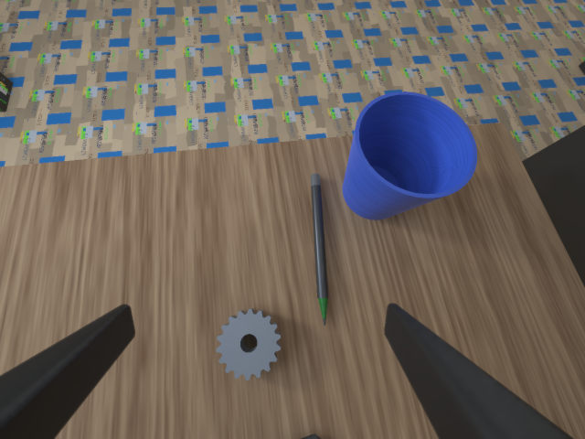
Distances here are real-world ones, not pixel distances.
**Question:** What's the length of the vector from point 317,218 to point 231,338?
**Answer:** Roughly 5.0 inches

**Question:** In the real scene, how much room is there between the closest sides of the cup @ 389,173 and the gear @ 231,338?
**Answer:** Roughly 4.9 inches

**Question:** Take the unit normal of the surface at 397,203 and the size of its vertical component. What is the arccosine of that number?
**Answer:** Roughly 81 degrees

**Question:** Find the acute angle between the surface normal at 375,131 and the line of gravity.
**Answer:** Roughly 81 degrees

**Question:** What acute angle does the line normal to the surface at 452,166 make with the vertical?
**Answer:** Roughly 81 degrees

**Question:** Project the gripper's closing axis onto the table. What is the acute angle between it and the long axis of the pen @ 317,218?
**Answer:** Roughly 89 degrees

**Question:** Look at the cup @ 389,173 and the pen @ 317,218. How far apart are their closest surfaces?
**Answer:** Roughly 0.9 inches

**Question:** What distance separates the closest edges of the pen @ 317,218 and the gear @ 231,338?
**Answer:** Roughly 1.5 inches

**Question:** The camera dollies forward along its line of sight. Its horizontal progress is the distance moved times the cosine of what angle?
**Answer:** Roughly 71 degrees

